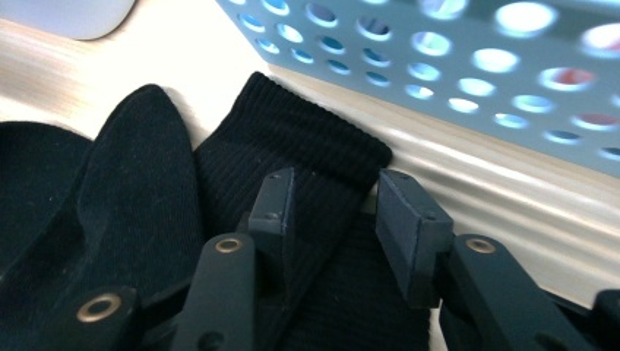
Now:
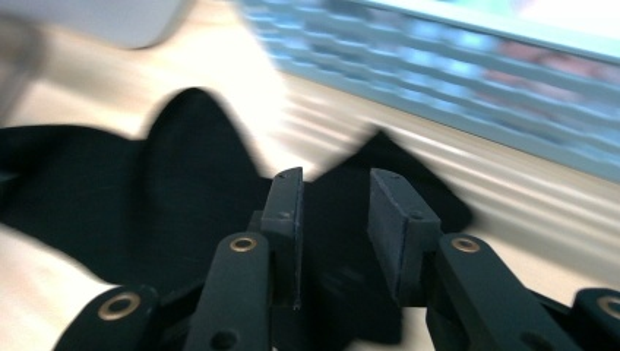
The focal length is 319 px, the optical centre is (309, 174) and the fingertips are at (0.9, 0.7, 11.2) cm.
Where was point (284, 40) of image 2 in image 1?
[268, 25]
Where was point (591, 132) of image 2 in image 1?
out of view
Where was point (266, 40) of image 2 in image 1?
[250, 26]
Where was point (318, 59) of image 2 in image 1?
[308, 47]
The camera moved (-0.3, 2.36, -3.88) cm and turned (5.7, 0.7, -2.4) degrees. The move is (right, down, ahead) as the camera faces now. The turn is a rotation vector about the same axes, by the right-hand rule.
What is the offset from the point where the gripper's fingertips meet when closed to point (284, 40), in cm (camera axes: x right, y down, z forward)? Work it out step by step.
Match in image 1: (268, 25)
Lens distortion: small
Without the rotation = (268, 25) rotated by (-5.7, -0.7, 2.4) degrees = (271, 60)
Parallax in y = 60 - 40 = 20 px
Pixels from centre = 60 - 174 = -114 px
Depth = (focal length * move down - pixels from centre * move ahead) / parallax = (319 * 2.36 - (-114) * (-3.88)) / 20 = (752.84 - 442.32) / 20 = 310.52 / 20 = 15.5 cm
Right of the camera = (x - centre x) * depth / focal length = (284 - 309) * 15.5 / 319 = -1.2 cm
Down from the camera = (y - centre y) * depth / focal length = (40 - 174) * 15.5 / 319 = -6.5 cm
From the fingertips = (right, down, depth) - fingertips = (-1.2, -6.5, 15.5) - (0.9, 0.7, 11.2) = (-2.1, -7.2, 4.3) cm
Would the fingertips close on that exact spot? no
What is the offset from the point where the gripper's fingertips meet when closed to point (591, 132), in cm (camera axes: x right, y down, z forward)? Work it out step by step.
Match in image 1: out of view, so can't triangulate
Depth by eye: about 11.8 cm
Right of the camera = (x - centre x) * depth / focal length = (591 - 309) * 11.8 / 319 = 10.4 cm
Down from the camera = (y - centre y) * depth / focal length = (132 - 174) * 11.8 / 319 = -1.6 cm
From the fingertips = (right, down, depth) - fingertips = (10.4, -1.6, 11.8) - (0.9, 0.7, 11.2) = (9.5, -2.3, 0.6) cm
Would the fingertips close on that exact spot? no
